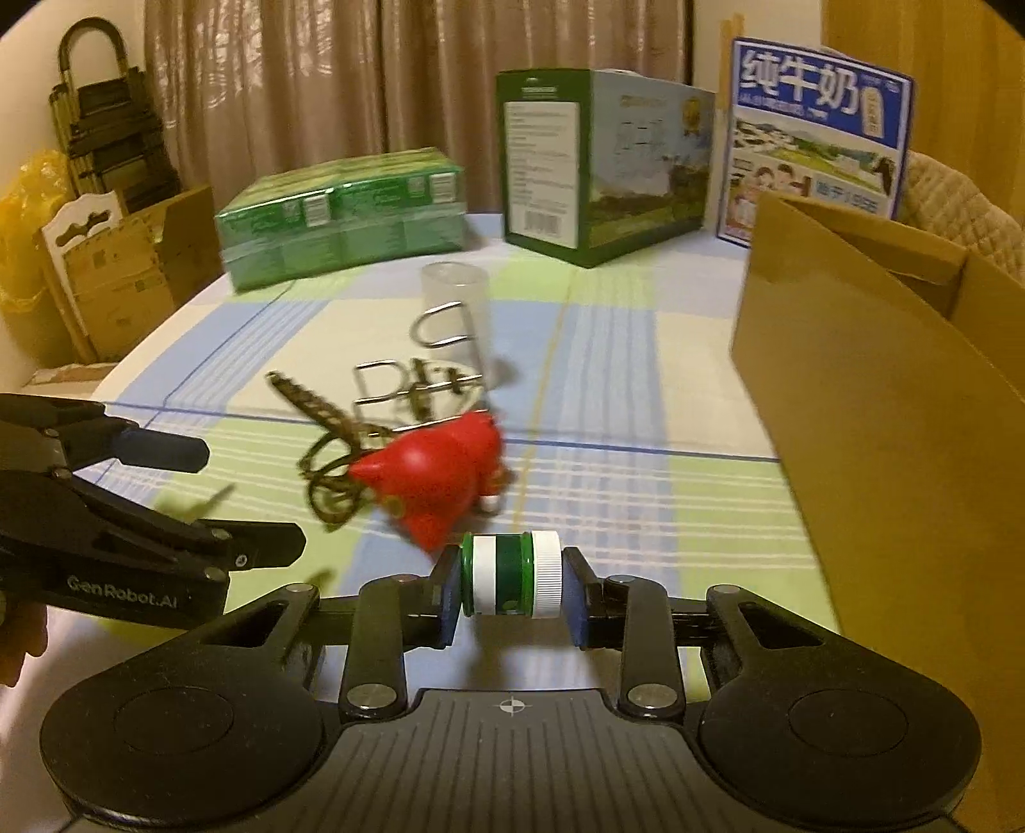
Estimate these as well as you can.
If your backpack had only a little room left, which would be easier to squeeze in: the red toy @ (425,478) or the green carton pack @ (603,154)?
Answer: The red toy.
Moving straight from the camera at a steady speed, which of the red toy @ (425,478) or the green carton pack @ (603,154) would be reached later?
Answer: The green carton pack.
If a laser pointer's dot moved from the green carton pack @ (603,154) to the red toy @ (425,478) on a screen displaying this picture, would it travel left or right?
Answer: Left.
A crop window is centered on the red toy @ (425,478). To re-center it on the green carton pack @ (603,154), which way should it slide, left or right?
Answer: Right.
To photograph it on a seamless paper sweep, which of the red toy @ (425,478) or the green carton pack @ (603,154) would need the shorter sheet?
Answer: The red toy.
